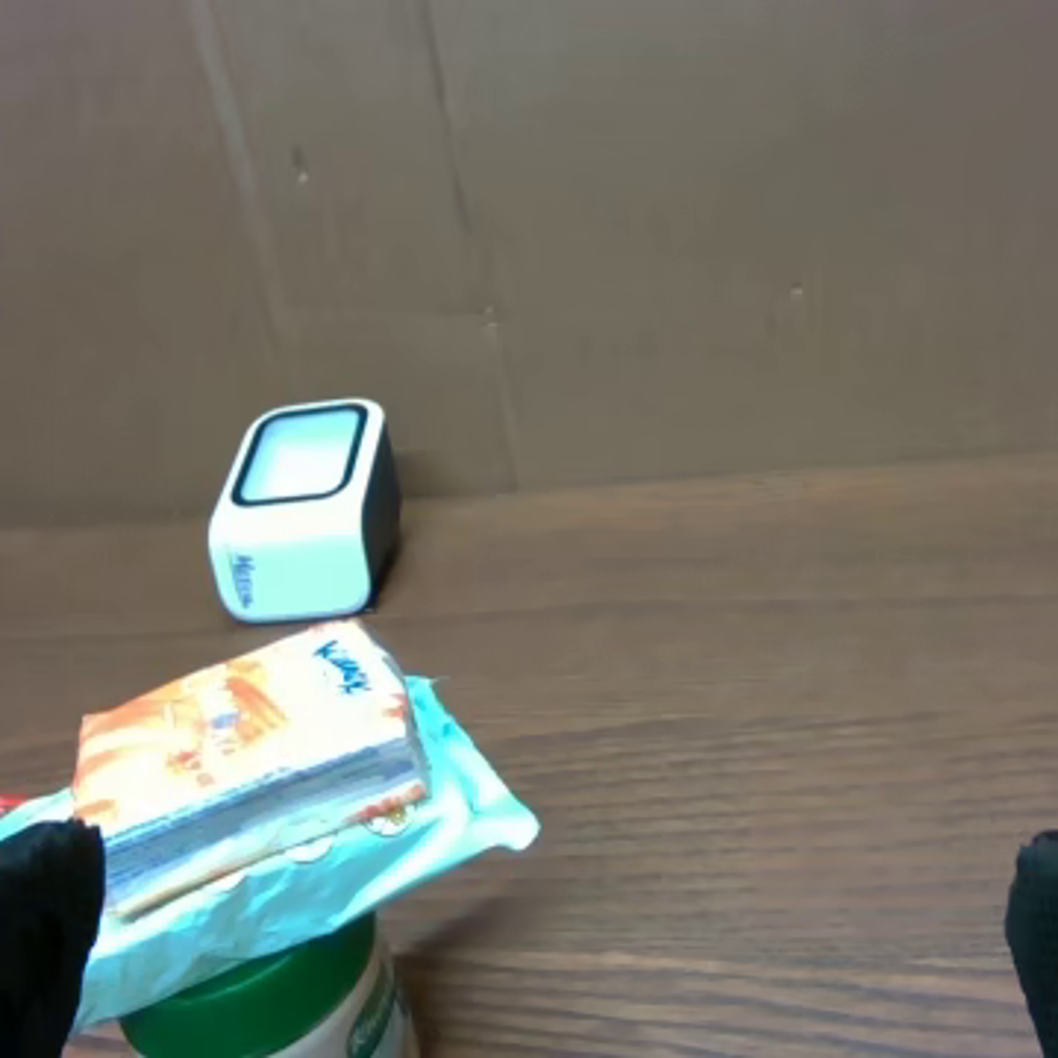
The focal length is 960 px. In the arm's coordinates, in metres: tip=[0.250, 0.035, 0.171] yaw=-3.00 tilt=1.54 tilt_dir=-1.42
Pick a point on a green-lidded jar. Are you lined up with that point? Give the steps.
Green-lidded jar: pixel (263, 985)
Going straight down, the gripper lands: below the image
Error right in the image ≈ -0.083 m
Error up in the image ≈ 0.074 m
Image right, in the arm's axes = (cos(yaw), sin(yaw)) = (cos(-3.00), sin(-3.00)) = (-0.990, -0.141)
Image up, in the arm's axes = (-sin(yaw), cos(yaw)) = (0.141, -0.990)
Move = error right × image right + error up × image up = -0.083 × (-0.990, -0.141) + 0.074 × (0.141, -0.990) = (0.093, -0.062) m
Target = tip + move = (0.250, 0.035) + (0.093, -0.062) = (0.343, -0.027) m
Length of the move = √(0.093² + (-0.062)²) = 0.112 m
Lined up (within 0.02 m)? 0.112 ≥ 0.02, so no
